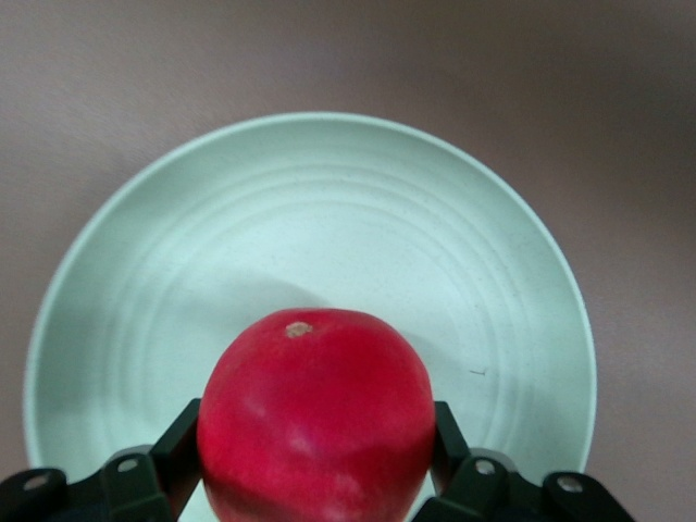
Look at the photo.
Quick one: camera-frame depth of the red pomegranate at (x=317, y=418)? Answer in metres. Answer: 0.111m
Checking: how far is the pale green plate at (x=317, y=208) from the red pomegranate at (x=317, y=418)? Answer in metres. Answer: 0.101m
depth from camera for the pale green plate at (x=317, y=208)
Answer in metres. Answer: 0.188m
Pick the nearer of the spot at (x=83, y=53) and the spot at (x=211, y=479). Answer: The spot at (x=211, y=479)
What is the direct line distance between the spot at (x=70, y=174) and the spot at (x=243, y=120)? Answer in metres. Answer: 0.079m
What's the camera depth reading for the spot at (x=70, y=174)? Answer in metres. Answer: 0.182m
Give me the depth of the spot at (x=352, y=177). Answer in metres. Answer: 0.185m
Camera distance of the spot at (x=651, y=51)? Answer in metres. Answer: 0.203m
